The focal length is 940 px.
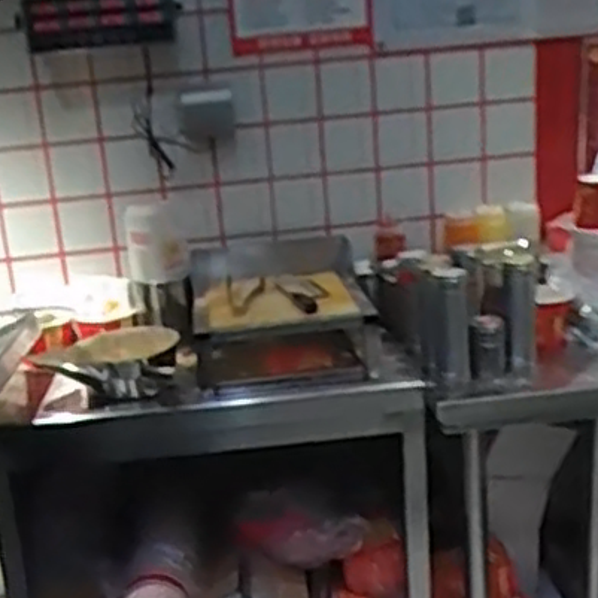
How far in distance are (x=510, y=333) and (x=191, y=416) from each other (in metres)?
0.59

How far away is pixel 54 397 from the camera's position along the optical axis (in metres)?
1.80

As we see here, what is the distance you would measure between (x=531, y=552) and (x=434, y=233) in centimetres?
70.4

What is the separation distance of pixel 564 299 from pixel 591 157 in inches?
15.98

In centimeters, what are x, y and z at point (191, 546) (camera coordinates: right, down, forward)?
(-21.5, 49.7, 185.8)

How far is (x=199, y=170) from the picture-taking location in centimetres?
193.3

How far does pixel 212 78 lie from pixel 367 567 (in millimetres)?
1003

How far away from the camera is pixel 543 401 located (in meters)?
1.63

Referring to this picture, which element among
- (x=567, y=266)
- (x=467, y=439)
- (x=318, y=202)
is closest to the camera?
(x=467, y=439)

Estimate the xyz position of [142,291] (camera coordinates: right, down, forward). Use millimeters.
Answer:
(-315, -15, 1888)

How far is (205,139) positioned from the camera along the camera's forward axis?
191.6cm

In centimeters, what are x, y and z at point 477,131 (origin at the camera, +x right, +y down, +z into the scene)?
(37.4, -34.8, 200.7)

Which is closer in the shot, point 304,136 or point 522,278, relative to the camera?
point 522,278

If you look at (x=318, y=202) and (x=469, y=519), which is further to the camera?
(x=318, y=202)

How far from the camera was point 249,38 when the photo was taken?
6.048ft

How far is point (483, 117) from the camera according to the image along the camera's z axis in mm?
1988

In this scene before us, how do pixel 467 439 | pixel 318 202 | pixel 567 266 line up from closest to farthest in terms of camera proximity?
pixel 467 439 → pixel 567 266 → pixel 318 202

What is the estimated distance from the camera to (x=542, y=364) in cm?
177.0

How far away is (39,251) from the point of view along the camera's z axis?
1.93 metres

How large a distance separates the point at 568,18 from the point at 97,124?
0.97 m

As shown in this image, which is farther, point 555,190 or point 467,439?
point 555,190

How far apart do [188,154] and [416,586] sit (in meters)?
0.96

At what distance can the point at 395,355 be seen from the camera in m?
1.76
